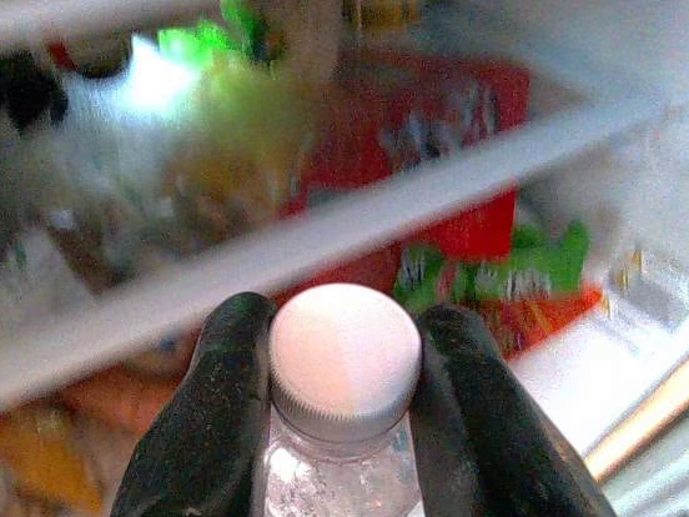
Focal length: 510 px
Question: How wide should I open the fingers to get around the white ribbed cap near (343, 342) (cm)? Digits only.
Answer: 2.5

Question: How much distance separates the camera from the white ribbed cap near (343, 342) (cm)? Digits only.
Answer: 8.9

